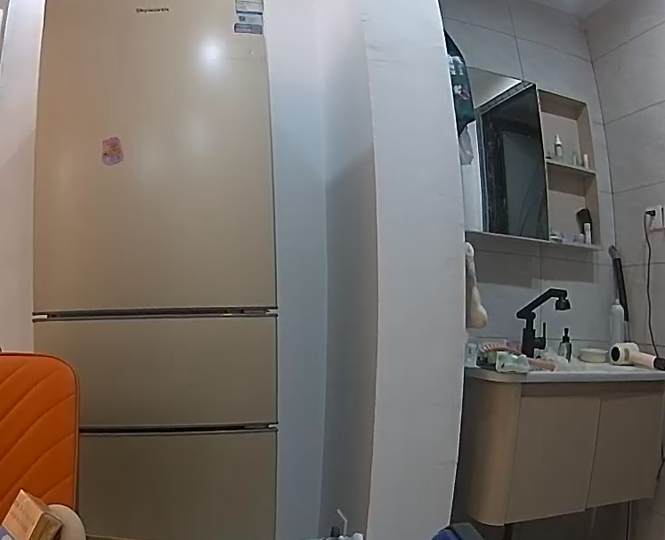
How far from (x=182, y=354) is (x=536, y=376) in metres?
0.899

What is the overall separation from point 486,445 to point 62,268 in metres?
1.130

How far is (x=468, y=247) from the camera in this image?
138.2cm

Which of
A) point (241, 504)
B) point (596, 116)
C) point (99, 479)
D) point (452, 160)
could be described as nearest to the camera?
point (99, 479)

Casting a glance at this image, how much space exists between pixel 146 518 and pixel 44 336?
45.0 cm

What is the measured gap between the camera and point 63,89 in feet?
3.484

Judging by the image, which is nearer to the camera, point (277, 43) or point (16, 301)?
point (16, 301)

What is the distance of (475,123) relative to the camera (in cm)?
183.8

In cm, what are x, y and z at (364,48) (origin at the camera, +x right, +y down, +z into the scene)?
(10.7, -57.5, 134.5)

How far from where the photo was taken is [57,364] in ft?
2.138

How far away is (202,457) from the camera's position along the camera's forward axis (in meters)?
1.073

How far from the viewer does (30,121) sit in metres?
1.501

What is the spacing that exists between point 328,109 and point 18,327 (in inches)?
46.23

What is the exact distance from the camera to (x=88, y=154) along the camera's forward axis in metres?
1.065

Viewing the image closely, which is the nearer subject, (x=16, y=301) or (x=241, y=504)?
(x=241, y=504)

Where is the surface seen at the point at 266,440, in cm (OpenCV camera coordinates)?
(-13.5, 36.1, 111.5)

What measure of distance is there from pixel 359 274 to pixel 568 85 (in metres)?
1.377

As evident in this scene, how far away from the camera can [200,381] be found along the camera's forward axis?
1087 millimetres

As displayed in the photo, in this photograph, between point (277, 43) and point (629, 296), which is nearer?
point (277, 43)

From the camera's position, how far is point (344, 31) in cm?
149.6

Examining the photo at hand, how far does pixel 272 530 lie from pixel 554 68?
2004 millimetres

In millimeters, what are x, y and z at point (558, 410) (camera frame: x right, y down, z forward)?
(634, 348, 1376)

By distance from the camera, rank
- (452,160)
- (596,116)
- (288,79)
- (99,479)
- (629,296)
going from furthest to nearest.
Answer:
(596,116) → (629,296) → (288,79) → (452,160) → (99,479)
